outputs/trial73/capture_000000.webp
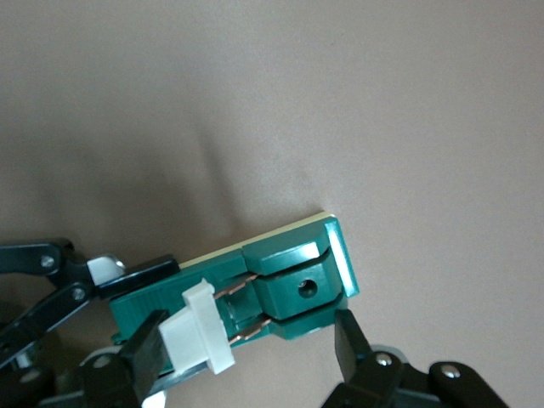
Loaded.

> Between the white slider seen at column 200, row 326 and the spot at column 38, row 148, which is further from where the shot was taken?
The spot at column 38, row 148
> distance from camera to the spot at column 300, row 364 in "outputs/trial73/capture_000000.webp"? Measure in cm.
Approximately 20.0 centimetres
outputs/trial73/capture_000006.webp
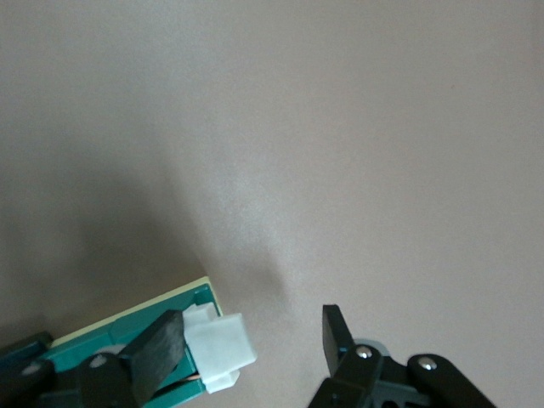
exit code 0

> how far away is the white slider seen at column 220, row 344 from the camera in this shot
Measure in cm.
Approximately 15.0 centimetres
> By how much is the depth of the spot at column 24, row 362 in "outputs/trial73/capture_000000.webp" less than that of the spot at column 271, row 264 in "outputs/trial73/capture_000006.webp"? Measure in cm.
7.2 centimetres
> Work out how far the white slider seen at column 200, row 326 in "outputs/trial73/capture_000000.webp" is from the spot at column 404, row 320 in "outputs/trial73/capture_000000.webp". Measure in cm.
Approximately 13.4 centimetres
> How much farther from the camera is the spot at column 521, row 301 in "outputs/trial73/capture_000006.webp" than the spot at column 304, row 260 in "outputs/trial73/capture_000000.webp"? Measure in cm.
11.4 centimetres
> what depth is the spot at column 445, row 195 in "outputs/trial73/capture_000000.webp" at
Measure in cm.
Approximately 20.3 centimetres
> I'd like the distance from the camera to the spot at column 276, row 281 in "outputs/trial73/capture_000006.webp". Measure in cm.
Approximately 21.4 centimetres
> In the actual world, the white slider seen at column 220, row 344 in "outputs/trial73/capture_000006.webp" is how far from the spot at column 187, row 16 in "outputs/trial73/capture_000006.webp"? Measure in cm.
Approximately 19.1 centimetres
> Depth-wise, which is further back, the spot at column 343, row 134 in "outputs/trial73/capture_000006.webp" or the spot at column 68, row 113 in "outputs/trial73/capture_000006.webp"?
The spot at column 343, row 134 in "outputs/trial73/capture_000006.webp"
